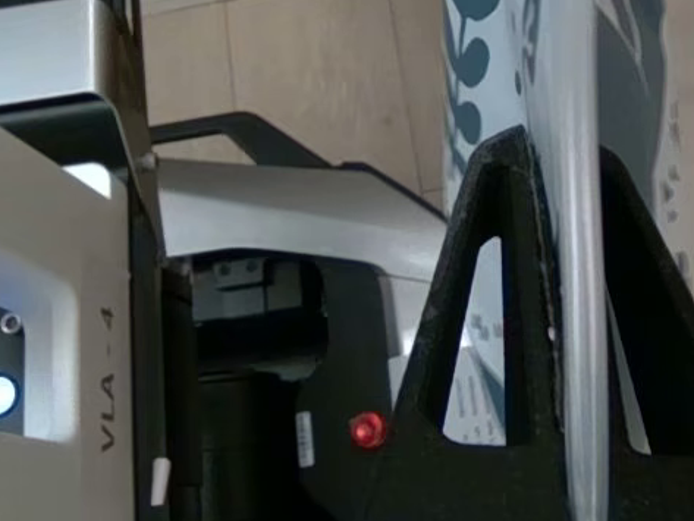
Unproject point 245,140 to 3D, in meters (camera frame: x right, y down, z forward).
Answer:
(-0.088, -0.110, 0.877)

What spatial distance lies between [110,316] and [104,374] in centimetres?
2.8

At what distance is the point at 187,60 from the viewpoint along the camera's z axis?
1197mm

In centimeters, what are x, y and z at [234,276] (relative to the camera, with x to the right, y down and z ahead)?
(-9.4, 1.3, 84.9)

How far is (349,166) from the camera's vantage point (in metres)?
0.841

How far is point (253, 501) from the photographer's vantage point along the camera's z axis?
80.3 cm

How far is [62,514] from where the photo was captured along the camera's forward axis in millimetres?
362

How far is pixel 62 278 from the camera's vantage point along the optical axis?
390 mm

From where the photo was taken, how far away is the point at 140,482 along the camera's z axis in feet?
1.403

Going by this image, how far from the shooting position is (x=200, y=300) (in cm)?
86.1

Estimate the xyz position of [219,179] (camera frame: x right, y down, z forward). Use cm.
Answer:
(-10.7, -7.1, 84.6)

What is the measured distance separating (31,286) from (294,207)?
1.451 feet

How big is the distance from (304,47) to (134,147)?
71.6 cm

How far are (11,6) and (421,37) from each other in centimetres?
71.1

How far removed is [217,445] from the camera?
0.818 m

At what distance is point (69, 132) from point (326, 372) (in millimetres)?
379

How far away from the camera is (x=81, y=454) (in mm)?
384
